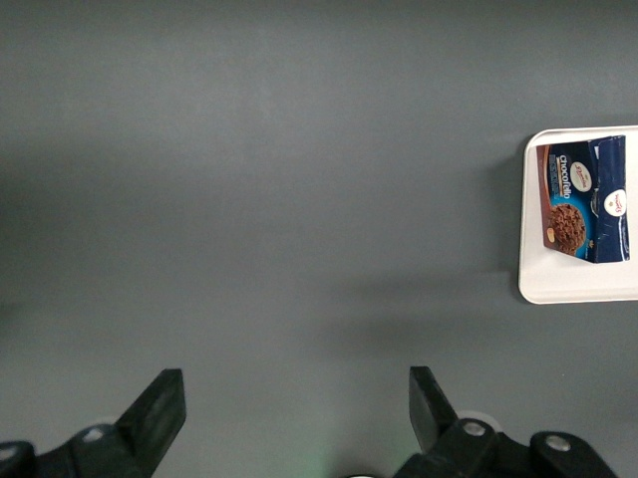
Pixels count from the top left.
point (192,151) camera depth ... 50.9 cm
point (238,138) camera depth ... 50.6 cm
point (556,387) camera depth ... 58.7 cm
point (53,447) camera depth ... 61.7 cm
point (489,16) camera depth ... 46.7 cm
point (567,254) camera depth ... 48.8 cm
